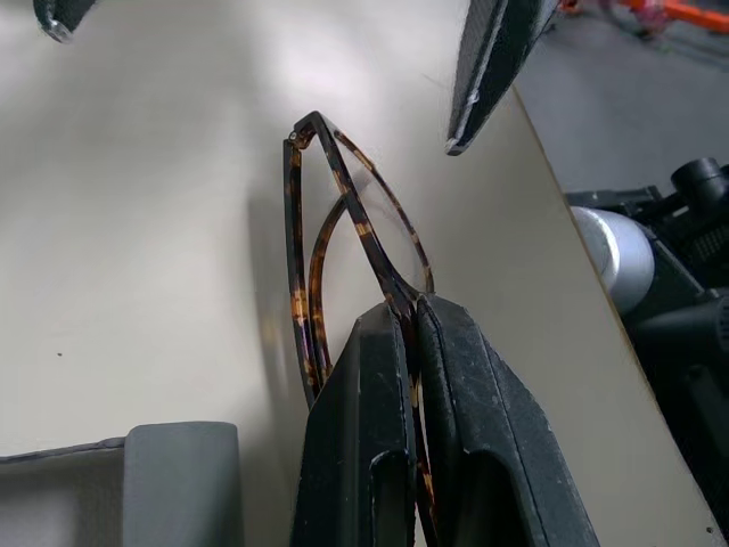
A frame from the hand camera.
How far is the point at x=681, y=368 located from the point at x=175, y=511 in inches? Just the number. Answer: 10.8
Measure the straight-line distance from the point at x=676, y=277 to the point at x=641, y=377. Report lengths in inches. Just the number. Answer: 9.1
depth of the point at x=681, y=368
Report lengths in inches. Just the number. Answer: 9.8
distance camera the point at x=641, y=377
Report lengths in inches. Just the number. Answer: 5.4
